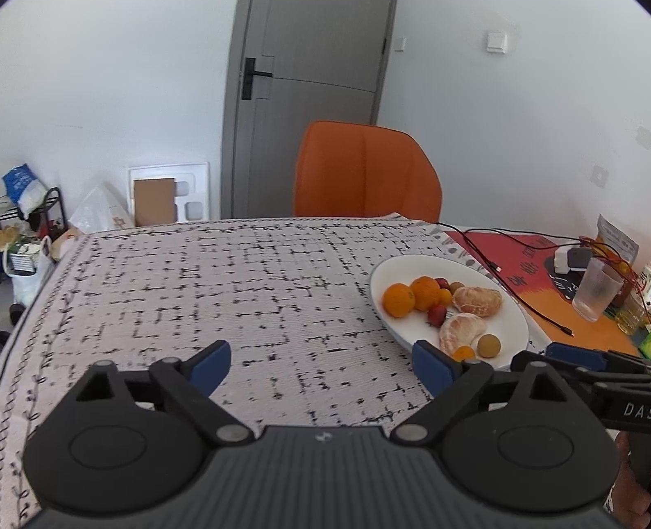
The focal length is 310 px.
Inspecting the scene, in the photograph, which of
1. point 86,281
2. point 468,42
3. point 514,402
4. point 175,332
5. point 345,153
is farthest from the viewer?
point 468,42

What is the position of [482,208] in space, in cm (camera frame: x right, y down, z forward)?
(60.2, -21.6, 104.9)

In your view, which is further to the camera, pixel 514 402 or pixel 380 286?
pixel 380 286

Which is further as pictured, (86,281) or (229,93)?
(229,93)

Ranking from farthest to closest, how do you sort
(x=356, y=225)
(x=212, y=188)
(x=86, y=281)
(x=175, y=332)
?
1. (x=212, y=188)
2. (x=356, y=225)
3. (x=86, y=281)
4. (x=175, y=332)

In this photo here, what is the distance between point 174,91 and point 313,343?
61.22 inches

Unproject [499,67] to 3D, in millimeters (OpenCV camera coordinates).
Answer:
(648, -739, 822)

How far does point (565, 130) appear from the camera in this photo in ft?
2.129

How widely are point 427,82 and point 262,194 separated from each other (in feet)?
3.581

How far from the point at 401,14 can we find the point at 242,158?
1266 millimetres

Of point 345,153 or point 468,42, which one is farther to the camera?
point 468,42

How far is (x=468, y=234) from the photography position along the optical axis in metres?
0.637

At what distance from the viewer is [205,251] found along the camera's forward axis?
41.1cm

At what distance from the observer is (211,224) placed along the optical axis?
48.1 cm

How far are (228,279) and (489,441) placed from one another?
346 mm

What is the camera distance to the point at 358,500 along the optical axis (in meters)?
0.040

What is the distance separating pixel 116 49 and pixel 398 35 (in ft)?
5.043

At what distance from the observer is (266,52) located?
128.4 centimetres

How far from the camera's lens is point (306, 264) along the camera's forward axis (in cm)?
41.6

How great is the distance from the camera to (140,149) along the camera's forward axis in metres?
1.329

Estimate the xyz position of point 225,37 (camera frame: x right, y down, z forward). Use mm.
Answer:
(-502, -1162, 1171)

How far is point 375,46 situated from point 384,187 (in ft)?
3.891

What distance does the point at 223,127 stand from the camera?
1432mm
